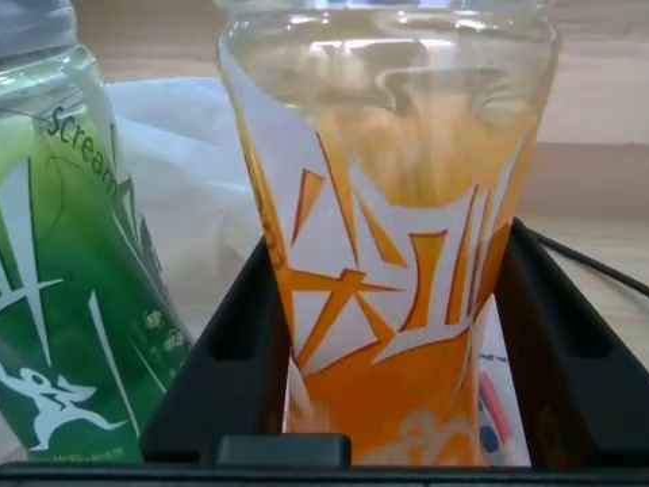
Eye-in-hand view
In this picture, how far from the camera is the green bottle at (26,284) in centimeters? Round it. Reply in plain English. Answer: 11 cm.
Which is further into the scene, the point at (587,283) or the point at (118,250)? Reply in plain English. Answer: The point at (587,283) is deeper.
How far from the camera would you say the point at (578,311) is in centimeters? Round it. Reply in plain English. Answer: Maybe 8 cm.
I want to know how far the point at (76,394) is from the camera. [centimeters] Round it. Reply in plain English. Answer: The depth is 14 cm.
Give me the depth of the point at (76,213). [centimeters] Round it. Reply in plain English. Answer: The depth is 12 cm.
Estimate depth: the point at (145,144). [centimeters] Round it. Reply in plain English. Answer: I'd estimate 21 cm.
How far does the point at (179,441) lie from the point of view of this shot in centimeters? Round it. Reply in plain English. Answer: Its depth is about 7 cm.
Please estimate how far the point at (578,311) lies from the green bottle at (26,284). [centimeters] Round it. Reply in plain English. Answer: Roughly 13 cm in a straight line.
